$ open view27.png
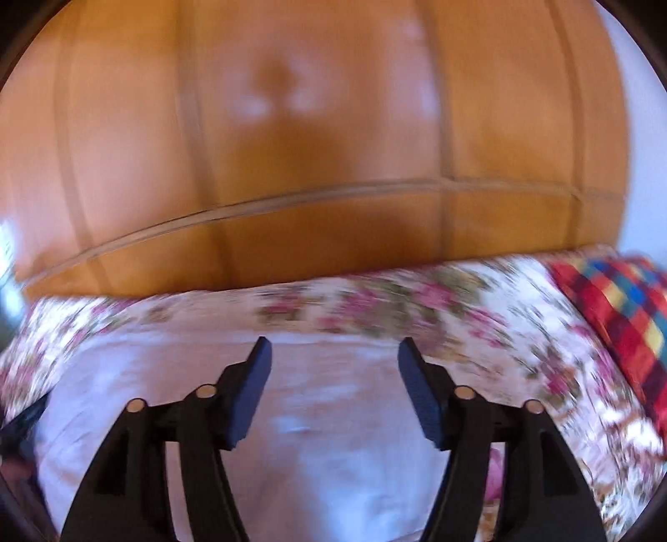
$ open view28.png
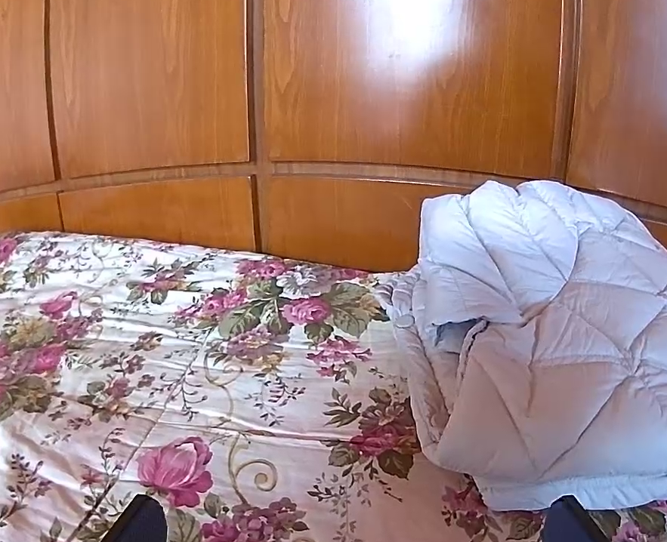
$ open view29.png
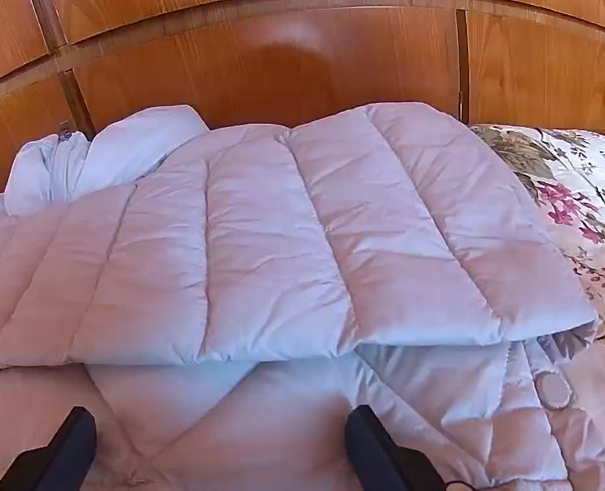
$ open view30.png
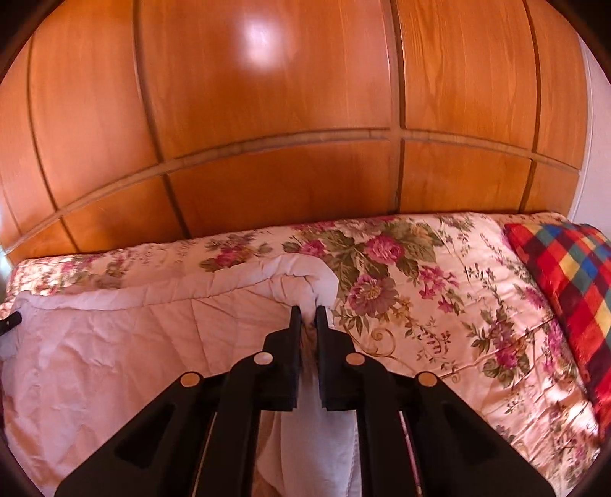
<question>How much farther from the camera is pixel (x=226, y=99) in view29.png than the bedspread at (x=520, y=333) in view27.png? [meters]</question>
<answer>0.100 m.</answer>
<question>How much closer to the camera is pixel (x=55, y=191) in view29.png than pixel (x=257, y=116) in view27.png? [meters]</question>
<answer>0.084 m.</answer>
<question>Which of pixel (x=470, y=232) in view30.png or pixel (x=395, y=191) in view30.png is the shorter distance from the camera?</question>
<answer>Pixel (x=470, y=232) in view30.png.</answer>
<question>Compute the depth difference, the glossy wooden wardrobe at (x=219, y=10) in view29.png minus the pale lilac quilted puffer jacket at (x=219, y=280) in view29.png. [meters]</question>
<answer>0.173 m.</answer>
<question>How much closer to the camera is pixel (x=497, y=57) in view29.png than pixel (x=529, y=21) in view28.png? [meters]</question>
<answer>0.097 m.</answer>
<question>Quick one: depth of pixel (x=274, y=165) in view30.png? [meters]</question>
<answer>0.347 m.</answer>
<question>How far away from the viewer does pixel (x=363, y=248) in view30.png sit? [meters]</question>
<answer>0.307 m.</answer>
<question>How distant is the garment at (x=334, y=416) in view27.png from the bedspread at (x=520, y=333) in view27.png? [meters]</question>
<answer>0.251 m.</answer>
